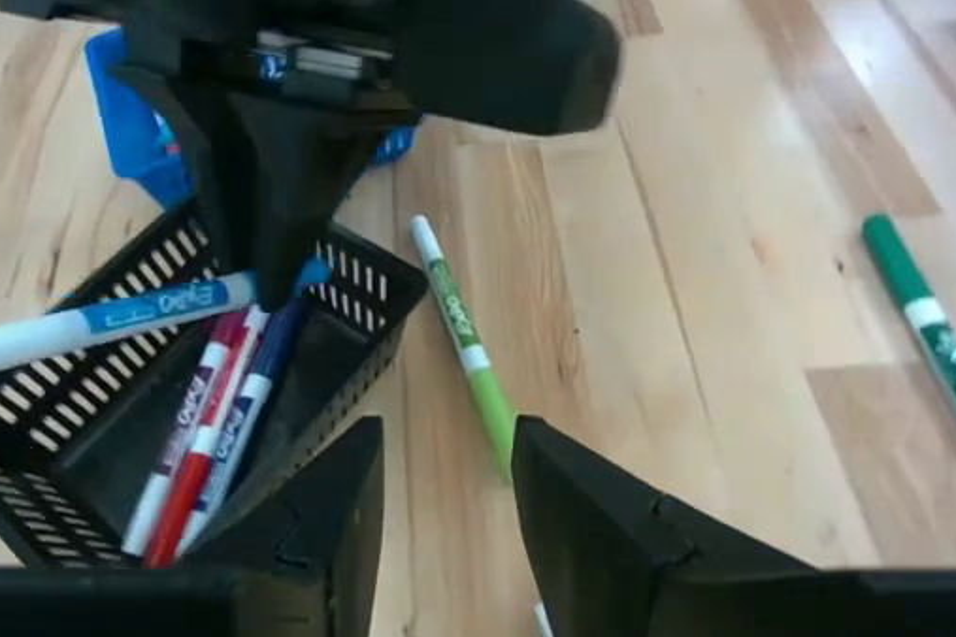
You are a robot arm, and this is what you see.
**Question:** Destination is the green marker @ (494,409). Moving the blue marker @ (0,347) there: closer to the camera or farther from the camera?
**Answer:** farther

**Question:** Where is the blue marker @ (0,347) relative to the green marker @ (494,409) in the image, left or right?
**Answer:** left

